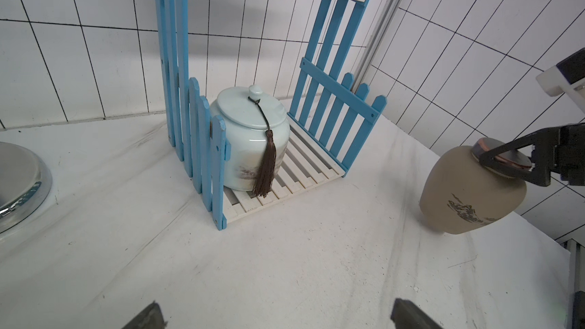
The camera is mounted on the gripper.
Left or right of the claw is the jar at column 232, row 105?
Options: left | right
left
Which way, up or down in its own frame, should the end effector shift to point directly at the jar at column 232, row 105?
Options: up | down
up
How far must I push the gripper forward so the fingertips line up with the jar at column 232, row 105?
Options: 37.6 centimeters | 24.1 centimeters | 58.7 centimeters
24.1 centimeters
